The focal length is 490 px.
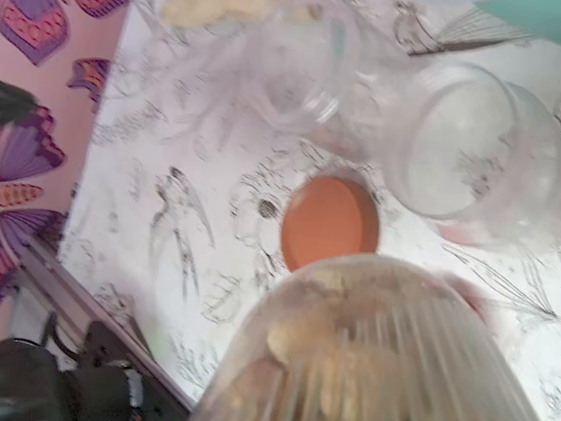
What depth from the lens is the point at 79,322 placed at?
24.50 inches

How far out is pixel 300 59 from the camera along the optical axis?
0.302 metres

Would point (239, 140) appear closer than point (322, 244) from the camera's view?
No

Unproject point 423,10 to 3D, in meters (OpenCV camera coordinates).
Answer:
(0.108, -0.137, 0.357)

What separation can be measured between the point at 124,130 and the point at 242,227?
0.784 feet

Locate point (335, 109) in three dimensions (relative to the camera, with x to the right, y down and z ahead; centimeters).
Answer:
(3.4, -5.5, 28.9)

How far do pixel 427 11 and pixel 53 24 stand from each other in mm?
515

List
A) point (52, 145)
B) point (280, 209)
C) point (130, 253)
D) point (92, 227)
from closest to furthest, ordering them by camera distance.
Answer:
point (280, 209)
point (130, 253)
point (92, 227)
point (52, 145)

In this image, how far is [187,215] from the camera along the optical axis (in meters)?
0.519

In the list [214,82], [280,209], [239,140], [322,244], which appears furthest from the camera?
[214,82]

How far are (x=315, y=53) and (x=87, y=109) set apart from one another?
0.533 metres

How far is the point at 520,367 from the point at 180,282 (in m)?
0.341

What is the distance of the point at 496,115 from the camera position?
0.183 metres

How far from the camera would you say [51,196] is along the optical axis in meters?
0.754

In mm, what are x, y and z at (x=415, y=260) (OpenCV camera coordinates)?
(96, 33, 332)

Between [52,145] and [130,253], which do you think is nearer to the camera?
[130,253]

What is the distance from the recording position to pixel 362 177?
14.79 inches

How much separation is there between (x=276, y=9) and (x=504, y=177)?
191mm

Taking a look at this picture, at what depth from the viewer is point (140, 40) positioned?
2.051 ft

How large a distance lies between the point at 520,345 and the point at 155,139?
1.429 ft

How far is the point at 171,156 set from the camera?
1.803 ft

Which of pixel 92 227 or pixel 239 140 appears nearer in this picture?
pixel 239 140

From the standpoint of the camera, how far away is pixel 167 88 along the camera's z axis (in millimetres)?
572
